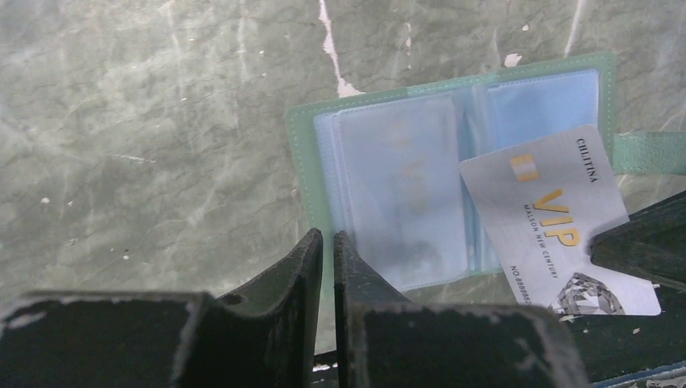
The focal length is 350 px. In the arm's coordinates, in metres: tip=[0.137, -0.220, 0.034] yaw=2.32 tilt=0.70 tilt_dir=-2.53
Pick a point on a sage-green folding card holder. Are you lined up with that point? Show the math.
Sage-green folding card holder: at (382, 143)
Where the gripper would land if it went straight down: (324, 221)
Gap right in the picture ≈ 0.025 m
Gap up in the picture ≈ 0.039 m
Picture right, in the arm's axes = (cos(yaw), sin(yaw)) = (cos(2.32), sin(2.32)) = (-0.681, 0.732)
Picture up, in the arm's axes = (-sin(yaw), cos(yaw)) = (-0.732, -0.681)
Move = gap right × picture right + gap up × picture up = 0.025 × (-0.681, 0.732) + 0.039 × (-0.732, -0.681) = (-0.046, -0.008) m
Target = tip + move = (0.137, -0.220) + (-0.046, -0.008) = (0.091, -0.228) m
Length of the move = √((-0.046)² + (-0.008)²) = 0.047 m
Lined up (within 0.02 m)? 0.047 ≥ 0.02, so no
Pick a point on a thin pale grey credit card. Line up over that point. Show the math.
Thin pale grey credit card: at (541, 186)
Where the gripper would land if it went straight down: (324, 221)
Gap right in the picture ≈ 0.086 m
Gap up in the picture ≈ 0.024 m
Picture right, in the arm's axes = (cos(yaw), sin(yaw)) = (cos(2.32), sin(2.32)) = (-0.681, 0.732)
Picture up, in the arm's axes = (-sin(yaw), cos(yaw)) = (-0.732, -0.681)
Move = gap right × picture right + gap up × picture up = 0.086 × (-0.681, 0.732) + 0.024 × (-0.732, -0.681) = (-0.076, 0.047) m
Target = tip + move = (0.137, -0.220) + (-0.076, 0.047) = (0.061, -0.173) m
Length of the move = √((-0.076)² + 0.047²) = 0.089 m
Lined up to begin with (within 0.02 m)? 0.089 ≥ 0.02, so no
